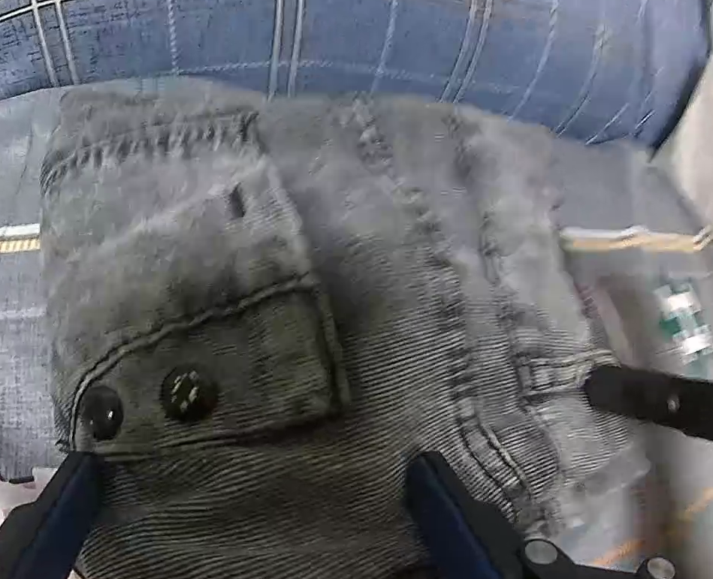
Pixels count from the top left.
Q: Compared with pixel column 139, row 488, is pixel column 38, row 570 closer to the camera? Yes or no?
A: yes
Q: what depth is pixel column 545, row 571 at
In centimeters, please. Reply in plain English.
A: From the viewpoint of this photo, pixel column 545, row 571 is 6.8 cm away.
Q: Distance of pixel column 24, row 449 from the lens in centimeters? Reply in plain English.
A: Looking through the camera, pixel column 24, row 449 is about 11.7 cm away.
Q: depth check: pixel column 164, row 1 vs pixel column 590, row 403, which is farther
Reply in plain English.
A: In this photo, of pixel column 164, row 1 and pixel column 590, row 403, the more distant one is pixel column 164, row 1.
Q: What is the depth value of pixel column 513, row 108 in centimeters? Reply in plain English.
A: The camera sees pixel column 513, row 108 at a depth of 40.8 cm.
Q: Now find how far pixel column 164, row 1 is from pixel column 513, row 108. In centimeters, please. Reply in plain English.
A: Measured point to point, pixel column 513, row 108 and pixel column 164, row 1 are 32.1 cm apart.
